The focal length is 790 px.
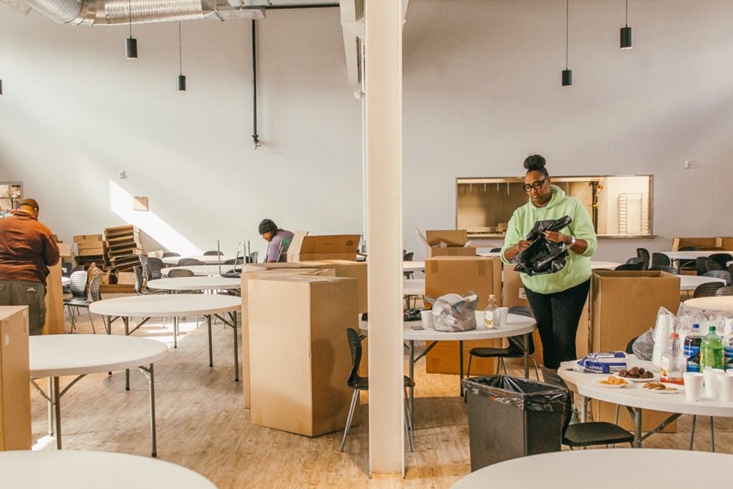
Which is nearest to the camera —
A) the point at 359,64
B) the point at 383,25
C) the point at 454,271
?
the point at 383,25

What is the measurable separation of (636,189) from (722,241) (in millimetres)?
1532

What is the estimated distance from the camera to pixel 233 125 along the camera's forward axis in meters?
12.9

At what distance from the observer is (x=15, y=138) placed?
42.2ft

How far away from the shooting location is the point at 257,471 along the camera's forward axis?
168 inches

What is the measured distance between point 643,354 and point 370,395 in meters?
1.35

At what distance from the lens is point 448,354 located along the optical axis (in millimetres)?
6874

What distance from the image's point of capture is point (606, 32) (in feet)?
43.1

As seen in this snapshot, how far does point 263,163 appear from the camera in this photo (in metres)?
12.9

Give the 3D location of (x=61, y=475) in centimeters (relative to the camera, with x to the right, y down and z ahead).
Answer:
(-79, 60, 195)

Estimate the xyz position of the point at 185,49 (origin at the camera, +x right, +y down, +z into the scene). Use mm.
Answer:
(-3013, -3222, 12911)

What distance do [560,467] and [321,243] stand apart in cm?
658

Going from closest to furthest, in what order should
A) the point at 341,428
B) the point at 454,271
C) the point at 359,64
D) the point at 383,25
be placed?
the point at 383,25
the point at 341,428
the point at 454,271
the point at 359,64

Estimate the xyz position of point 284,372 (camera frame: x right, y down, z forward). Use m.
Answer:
(-0.53, 0.82, 4.97)

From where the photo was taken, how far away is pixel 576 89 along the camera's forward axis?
13118 mm

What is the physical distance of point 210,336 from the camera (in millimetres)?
6849

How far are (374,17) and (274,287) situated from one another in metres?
1.73

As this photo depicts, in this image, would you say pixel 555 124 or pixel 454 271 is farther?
pixel 555 124

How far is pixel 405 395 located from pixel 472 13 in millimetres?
9342

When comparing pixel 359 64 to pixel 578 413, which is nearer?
pixel 578 413

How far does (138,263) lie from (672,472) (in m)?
9.60

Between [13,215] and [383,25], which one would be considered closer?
[383,25]

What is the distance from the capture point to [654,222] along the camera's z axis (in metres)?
13.2
